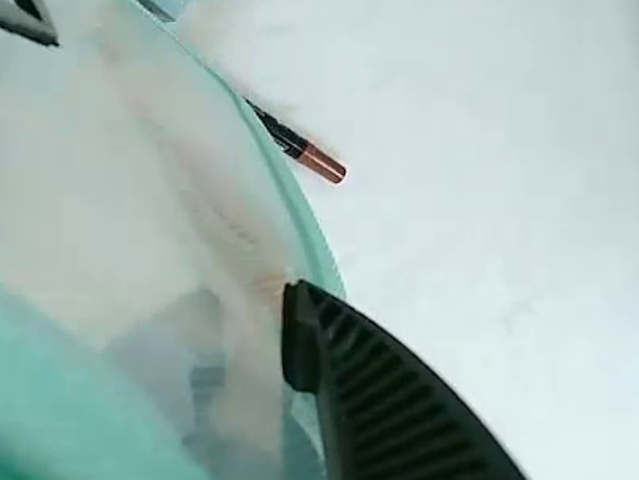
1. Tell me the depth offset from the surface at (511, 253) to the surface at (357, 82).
-7.2 cm
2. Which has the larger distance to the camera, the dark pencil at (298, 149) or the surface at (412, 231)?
the surface at (412, 231)
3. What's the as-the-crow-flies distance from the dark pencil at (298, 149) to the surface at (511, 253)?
16.1 cm
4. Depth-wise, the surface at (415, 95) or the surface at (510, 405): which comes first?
the surface at (415, 95)
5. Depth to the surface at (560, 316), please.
44.9 cm
